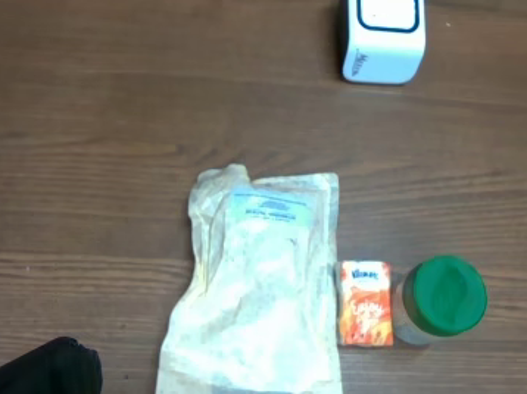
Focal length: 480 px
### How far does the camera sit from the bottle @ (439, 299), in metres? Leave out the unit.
0.392

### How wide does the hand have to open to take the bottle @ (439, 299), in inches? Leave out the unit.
3.2

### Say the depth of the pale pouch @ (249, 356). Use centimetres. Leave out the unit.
40.3

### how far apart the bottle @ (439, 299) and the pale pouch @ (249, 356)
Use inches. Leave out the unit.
6.5

